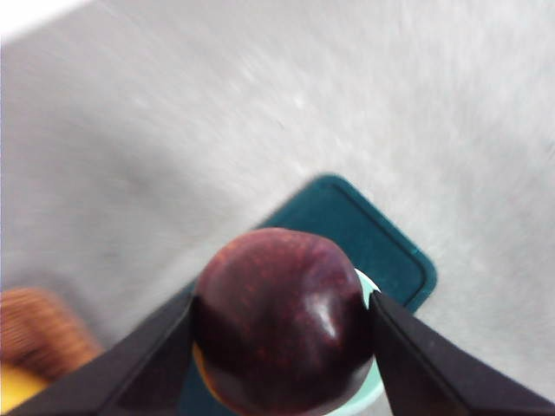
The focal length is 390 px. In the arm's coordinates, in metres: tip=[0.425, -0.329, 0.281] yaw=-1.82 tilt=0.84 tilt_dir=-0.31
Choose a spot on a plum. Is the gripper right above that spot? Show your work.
Plum: at (281, 321)
Spot straight below the gripper: (287, 303)
Error right in the picture ≈ -0.004 m
Error up in the picture ≈ -0.009 m
Picture right, in the arm's axes = (cos(yaw), sin(yaw)) = (cos(-1.82), sin(-1.82)) = (-0.247, -0.969)
Picture up, in the arm's axes = (-sin(yaw), cos(yaw)) = (0.969, -0.247)
Move = error right × picture right + error up × picture up = -0.004 × (-0.247, -0.969) + (-0.009) × (0.969, -0.247) = (-0.008, 0.006) m
Target = tip + move = (0.425, -0.329) + (-0.008, 0.006) = (0.417, -0.323) m
Distance to move = √((-0.008)² + 0.006²) = 0.010 m
Lined up (within 0.02 m)? 0.010 < 0.02, so yes
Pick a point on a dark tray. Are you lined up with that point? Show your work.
Dark tray: at (347, 217)
Spot straight below the gripper: (287, 303)
Error right in the picture ≈ 0.082 m
Error up in the picture ≈ 0.153 m
Picture right, in the arm's axes = (cos(yaw), sin(yaw)) = (cos(-1.82), sin(-1.82)) = (-0.247, -0.969)
Picture up, in the arm's axes = (-sin(yaw), cos(yaw)) = (0.969, -0.247)
Move = error right × picture right + error up × picture up = 0.082 × (-0.247, -0.969) + 0.153 × (0.969, -0.247) = (0.128, -0.117) m
Target = tip + move = (0.425, -0.329) + (0.128, -0.117) = (0.553, -0.446) m
Distance to move = √(0.128² + (-0.117)²) = 0.173 m
Lined up (within 0.02 m)? 0.173 ≥ 0.02, so no
